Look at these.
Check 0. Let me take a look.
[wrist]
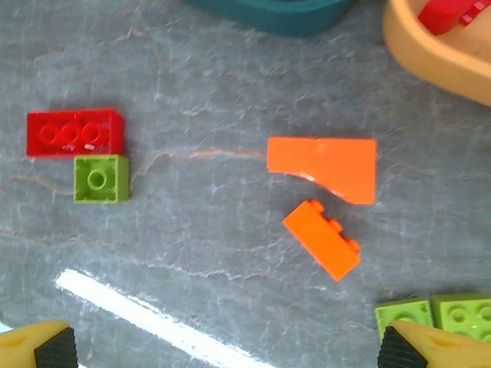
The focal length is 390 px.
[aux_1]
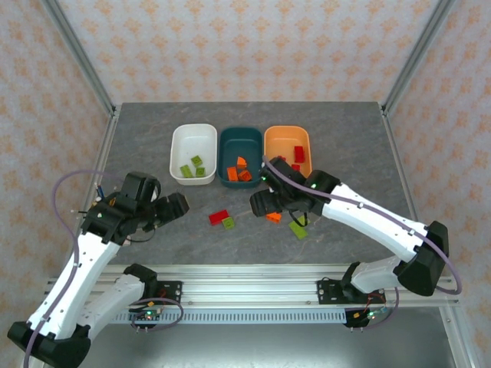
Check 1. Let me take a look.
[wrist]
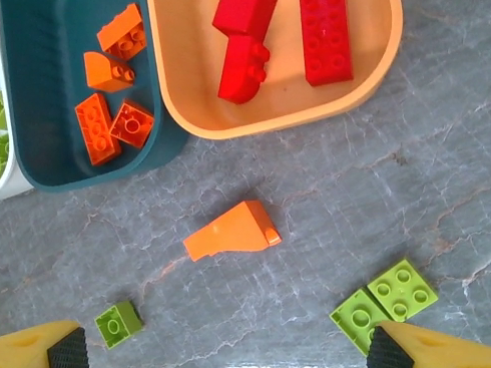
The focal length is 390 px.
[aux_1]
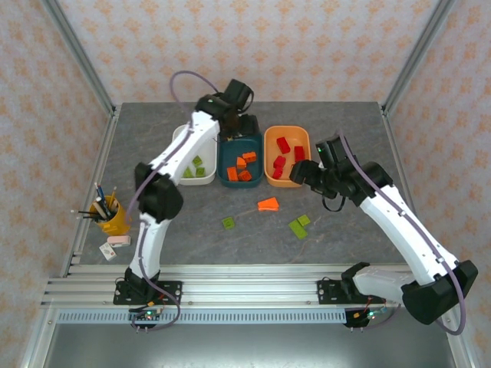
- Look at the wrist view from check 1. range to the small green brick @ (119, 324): 14 inches
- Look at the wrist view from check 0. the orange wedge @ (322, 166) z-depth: 9 inches
